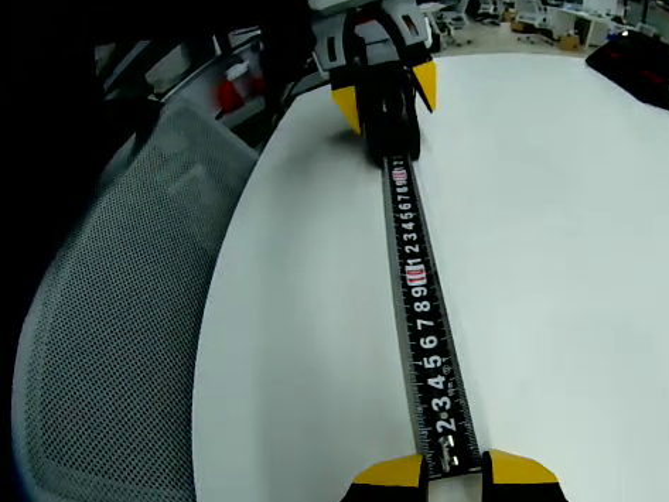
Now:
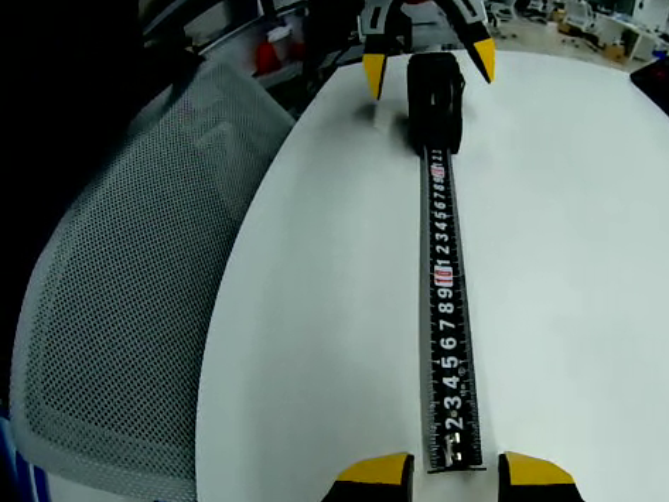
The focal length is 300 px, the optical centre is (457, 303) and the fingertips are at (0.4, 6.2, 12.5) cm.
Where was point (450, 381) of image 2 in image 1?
[436, 381]
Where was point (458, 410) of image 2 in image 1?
[449, 411]
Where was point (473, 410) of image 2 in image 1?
[463, 409]
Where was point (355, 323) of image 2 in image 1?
[335, 338]
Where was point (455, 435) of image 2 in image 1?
[448, 438]
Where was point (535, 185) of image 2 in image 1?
[502, 180]
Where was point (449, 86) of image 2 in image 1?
[399, 94]
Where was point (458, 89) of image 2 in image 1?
[410, 94]
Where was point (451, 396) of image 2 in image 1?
[439, 397]
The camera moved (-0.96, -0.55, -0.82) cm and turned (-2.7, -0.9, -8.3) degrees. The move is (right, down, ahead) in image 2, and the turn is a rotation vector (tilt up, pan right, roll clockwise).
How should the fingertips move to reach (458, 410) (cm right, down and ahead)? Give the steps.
Same point in image 1: (449, 411)
Lens distortion: too large to triangulate
Estimated depth ≈ 13.2 cm
Right of the camera ≈ 0.1 cm
Down from the camera ≈ 4.9 cm
From the fingertips = (right, down, depth) - fingertips = (0.1, 4.9, 13.2) - (0.4, 6.2, 12.5) = (-0.3, -1.3, 0.7) cm
Would the fingertips close on that exact spot? maybe
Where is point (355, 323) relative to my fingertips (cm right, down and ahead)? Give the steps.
Same point in image 1: (335, 338)
Lens distortion: too large to triangulate
Estimated depth ≈ 16.3 cm
Right of the camera ≈ -5.7 cm
Down from the camera ≈ 1.1 cm
From the fingertips = (right, down, depth) - fingertips = (-5.7, 1.1, 16.3) - (0.4, 6.2, 12.5) = (-6.1, -5.1, 3.8) cm
Would the fingertips close on that exact spot? no
